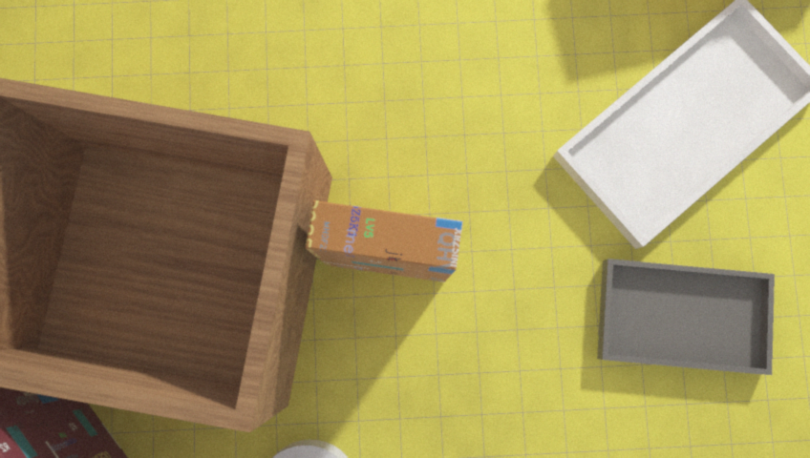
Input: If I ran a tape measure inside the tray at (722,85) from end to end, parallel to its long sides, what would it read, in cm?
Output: 13 centimetres
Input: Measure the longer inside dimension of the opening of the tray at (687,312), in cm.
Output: 8 centimetres
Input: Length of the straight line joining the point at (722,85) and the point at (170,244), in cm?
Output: 31 centimetres
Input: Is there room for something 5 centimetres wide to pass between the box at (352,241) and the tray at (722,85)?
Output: yes
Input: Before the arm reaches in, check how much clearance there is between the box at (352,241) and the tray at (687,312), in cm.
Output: 8 centimetres
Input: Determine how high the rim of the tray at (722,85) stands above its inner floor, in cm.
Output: 1 centimetre
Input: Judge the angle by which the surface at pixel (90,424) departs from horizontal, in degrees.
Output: 90°
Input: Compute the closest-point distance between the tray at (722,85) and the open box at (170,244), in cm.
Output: 12 centimetres
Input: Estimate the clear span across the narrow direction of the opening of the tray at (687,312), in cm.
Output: 5 centimetres
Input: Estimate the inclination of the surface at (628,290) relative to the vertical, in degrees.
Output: 90°
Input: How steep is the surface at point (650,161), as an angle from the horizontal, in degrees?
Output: 0°
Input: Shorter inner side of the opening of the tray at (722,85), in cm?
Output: 6 centimetres
